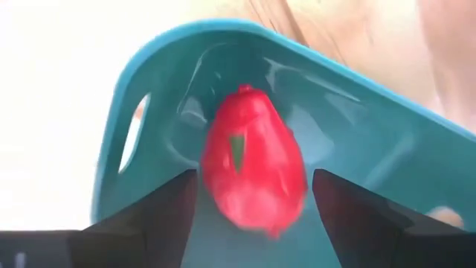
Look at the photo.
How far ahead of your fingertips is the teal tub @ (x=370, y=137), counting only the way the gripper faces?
33 millimeters

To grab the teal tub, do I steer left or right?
Right

